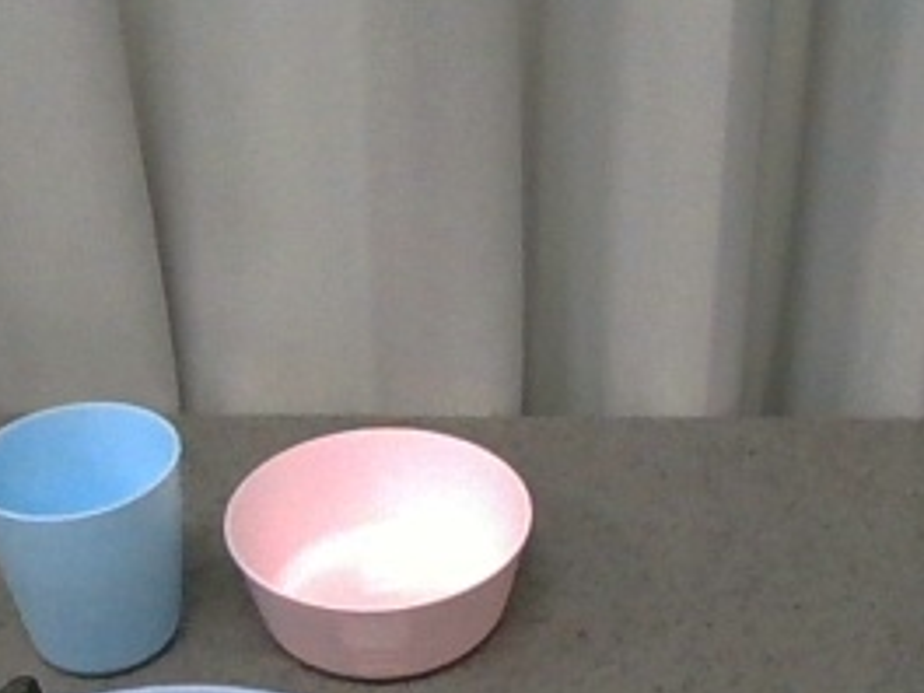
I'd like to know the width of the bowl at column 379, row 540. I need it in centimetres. 11.5 centimetres
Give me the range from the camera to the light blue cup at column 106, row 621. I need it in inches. 20.7 inches
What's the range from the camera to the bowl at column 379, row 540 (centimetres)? 60.5 centimetres
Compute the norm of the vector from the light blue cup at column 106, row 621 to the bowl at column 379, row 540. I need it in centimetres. 12.8 centimetres
